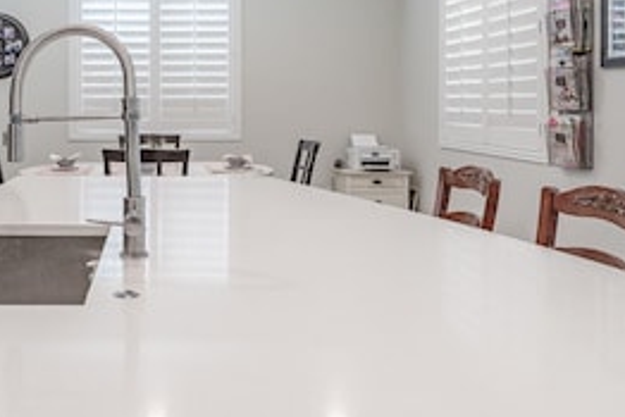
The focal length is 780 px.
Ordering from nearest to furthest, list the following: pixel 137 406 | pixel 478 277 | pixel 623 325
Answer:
pixel 137 406 < pixel 623 325 < pixel 478 277

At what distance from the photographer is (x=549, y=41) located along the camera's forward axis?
4.40m

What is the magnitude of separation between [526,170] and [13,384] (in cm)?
430

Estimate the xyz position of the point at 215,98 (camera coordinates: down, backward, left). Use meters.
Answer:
(-0.94, -6.63, 0.83)

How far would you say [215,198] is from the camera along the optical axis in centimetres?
241

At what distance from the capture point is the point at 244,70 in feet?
21.8

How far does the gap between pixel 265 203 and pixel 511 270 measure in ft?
3.15

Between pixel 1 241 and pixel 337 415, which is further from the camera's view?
pixel 1 241

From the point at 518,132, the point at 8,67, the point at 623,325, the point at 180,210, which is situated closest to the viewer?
the point at 623,325

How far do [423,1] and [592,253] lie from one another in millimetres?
4728

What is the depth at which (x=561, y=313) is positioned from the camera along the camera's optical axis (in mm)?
1245

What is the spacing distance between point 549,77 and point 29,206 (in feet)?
10.4

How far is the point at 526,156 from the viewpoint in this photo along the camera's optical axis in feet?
15.7

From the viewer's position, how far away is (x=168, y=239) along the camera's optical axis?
1696mm

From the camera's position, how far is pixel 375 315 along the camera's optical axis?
3.85 ft

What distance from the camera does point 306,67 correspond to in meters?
6.78

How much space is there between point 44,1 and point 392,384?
606cm

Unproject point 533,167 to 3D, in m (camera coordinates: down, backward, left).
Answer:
(-0.25, -4.74, -1.22)

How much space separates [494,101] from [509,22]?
0.51 metres

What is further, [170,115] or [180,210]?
[170,115]

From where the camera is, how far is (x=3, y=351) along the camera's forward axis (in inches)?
36.5

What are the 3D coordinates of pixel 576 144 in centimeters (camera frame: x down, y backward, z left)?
(-34, -412, -127)

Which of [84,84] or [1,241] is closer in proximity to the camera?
[1,241]
